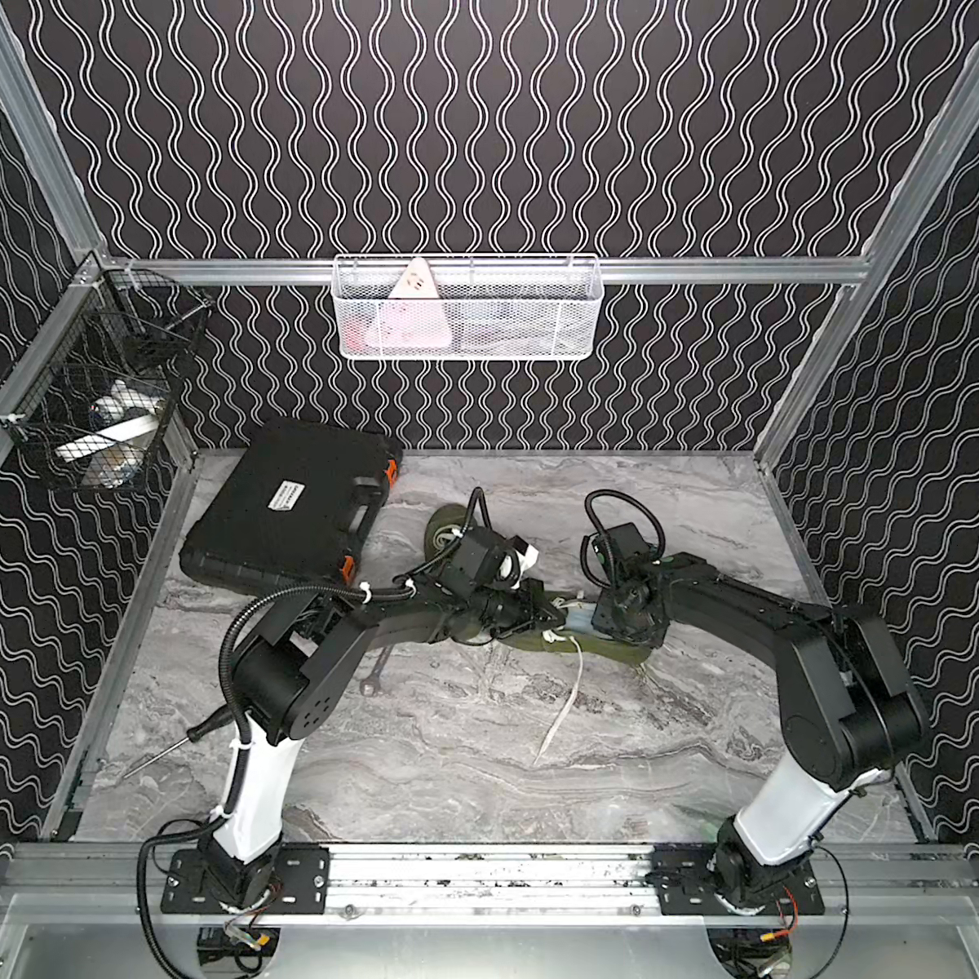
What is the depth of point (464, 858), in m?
0.789
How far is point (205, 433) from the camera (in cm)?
124.7
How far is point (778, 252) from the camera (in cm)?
95.2
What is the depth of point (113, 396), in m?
0.897
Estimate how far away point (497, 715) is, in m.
0.898
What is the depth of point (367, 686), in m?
0.919
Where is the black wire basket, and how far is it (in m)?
(92, 407), 0.855 m
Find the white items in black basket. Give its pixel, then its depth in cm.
(121, 424), 76.1 cm
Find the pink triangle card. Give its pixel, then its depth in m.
(413, 316), 0.881 m
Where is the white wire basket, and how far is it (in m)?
(388, 307), 0.911 m
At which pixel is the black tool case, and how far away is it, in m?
(287, 479), 1.089 m
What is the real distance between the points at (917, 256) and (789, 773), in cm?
78.4
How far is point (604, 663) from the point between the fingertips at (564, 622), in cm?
10.6
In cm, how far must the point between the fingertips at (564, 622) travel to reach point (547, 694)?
11.2
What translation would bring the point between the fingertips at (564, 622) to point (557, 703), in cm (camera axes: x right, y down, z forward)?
-1.1, 11.9, -0.9
